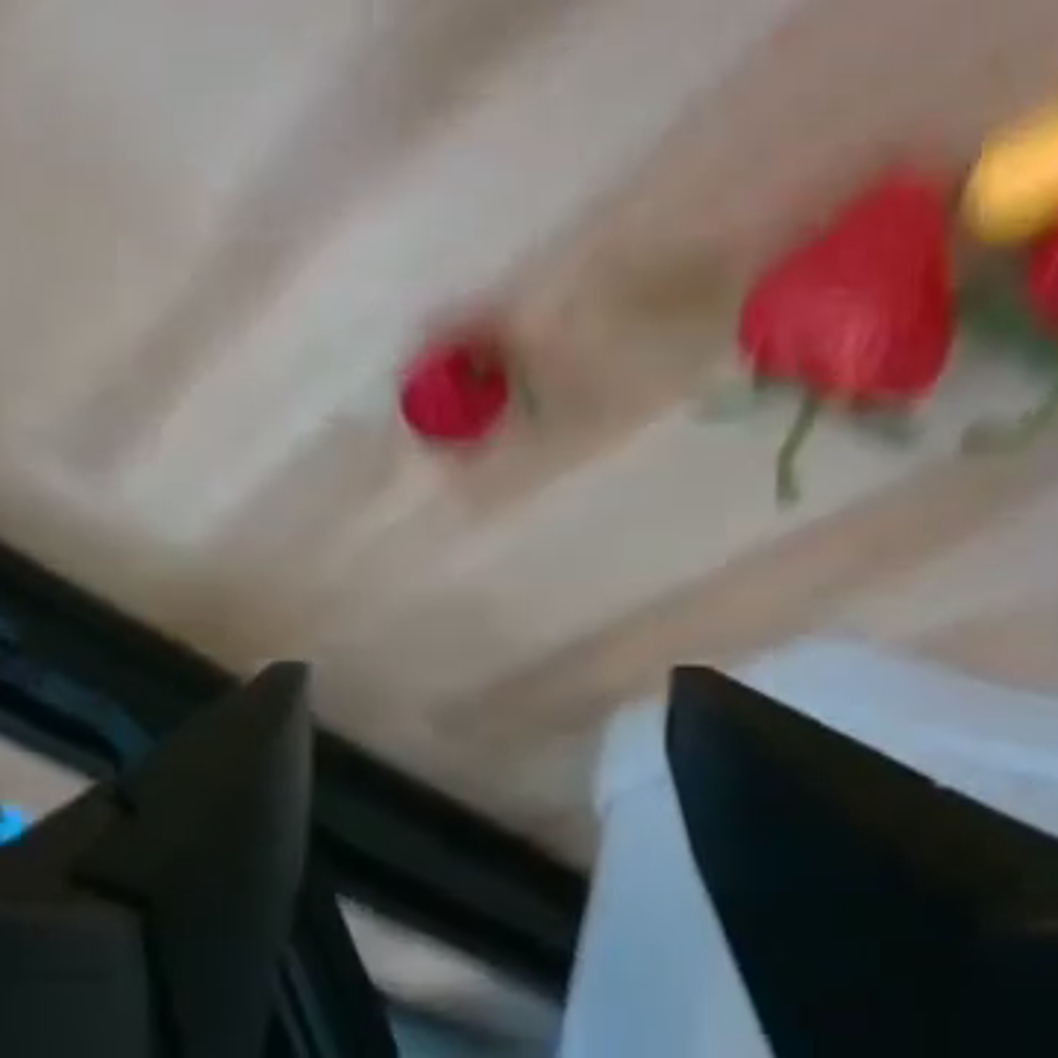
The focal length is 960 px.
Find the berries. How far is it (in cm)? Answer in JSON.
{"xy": [862, 295], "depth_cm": 14.3}
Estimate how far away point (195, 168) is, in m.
0.17
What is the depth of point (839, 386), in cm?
15.0
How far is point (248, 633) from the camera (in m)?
0.28
